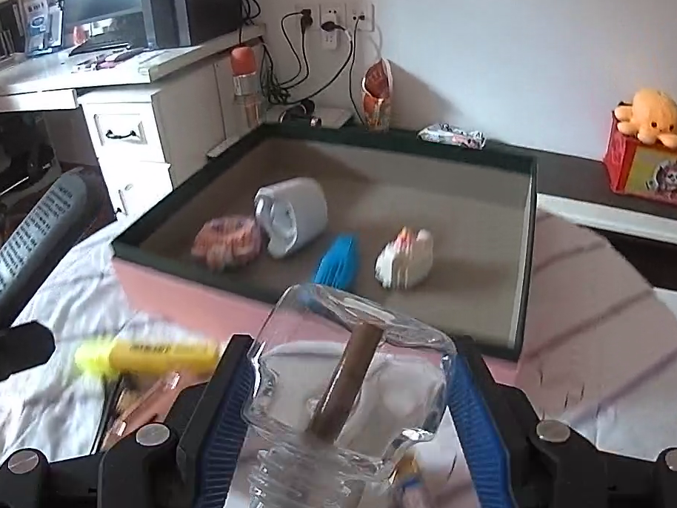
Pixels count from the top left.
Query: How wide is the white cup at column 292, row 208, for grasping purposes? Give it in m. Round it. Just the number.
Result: 0.06
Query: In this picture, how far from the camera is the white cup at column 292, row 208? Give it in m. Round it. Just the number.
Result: 0.35
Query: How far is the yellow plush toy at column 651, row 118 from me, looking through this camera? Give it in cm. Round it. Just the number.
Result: 93
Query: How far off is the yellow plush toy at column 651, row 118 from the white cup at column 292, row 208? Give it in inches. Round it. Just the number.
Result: 40
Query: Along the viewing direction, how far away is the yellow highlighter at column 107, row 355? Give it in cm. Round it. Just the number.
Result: 27
